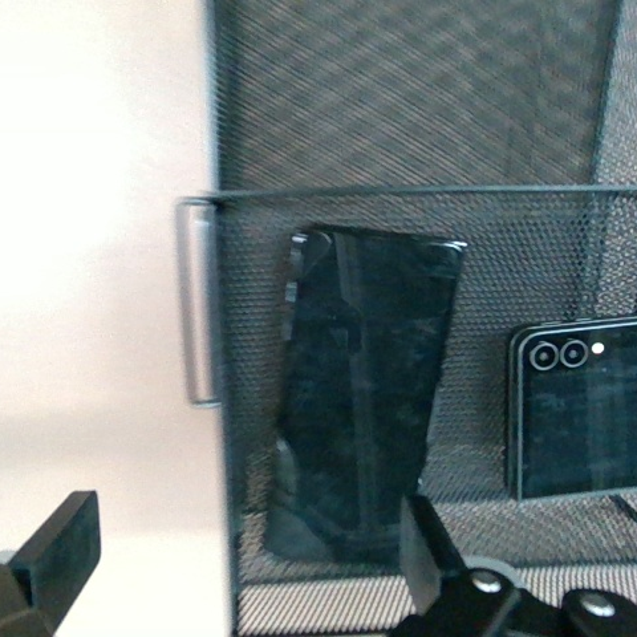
Only counting the approach direction, the phone at 591,384 is forward of the fingertip plane by 8 cm.
Taken left-right from the claw, the phone at 591,384 is located 16 cm right.
In the eye-in-hand camera, the up/down gap between the gripper's aim and the phone at 591,384 is 2 cm up.
